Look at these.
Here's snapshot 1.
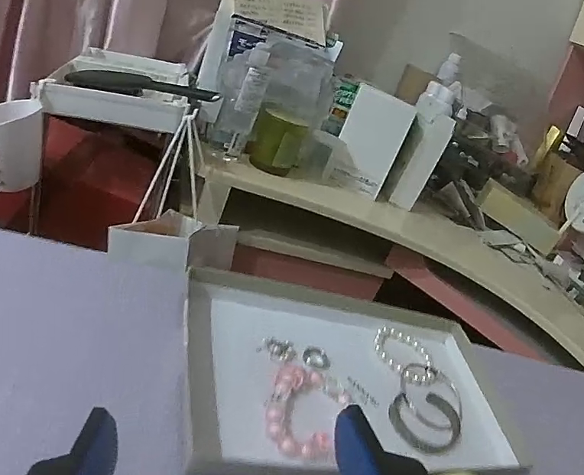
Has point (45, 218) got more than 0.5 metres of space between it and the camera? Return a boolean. true
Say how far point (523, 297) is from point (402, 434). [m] 0.554
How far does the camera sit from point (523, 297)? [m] 0.783
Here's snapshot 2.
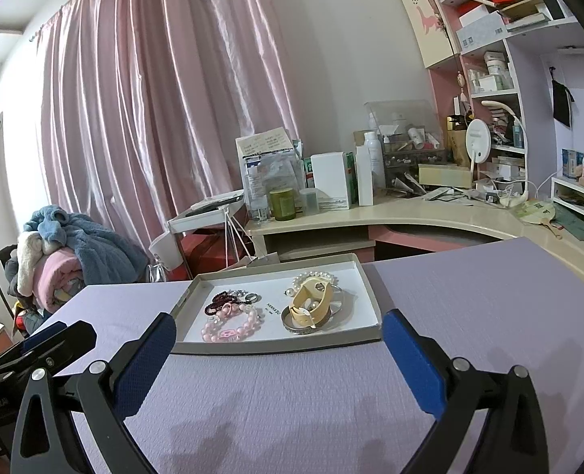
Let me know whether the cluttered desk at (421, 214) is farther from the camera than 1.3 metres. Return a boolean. false
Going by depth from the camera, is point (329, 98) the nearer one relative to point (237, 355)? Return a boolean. false
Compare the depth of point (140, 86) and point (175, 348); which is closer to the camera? point (175, 348)
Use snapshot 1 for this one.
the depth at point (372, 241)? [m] 0.902
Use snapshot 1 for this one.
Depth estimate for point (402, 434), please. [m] 0.346
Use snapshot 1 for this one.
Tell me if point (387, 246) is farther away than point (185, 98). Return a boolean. true
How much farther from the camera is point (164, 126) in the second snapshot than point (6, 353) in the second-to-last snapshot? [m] 0.693
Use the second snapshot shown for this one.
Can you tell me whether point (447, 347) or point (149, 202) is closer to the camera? point (447, 347)
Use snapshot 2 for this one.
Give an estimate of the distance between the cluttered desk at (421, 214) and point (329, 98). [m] 0.669
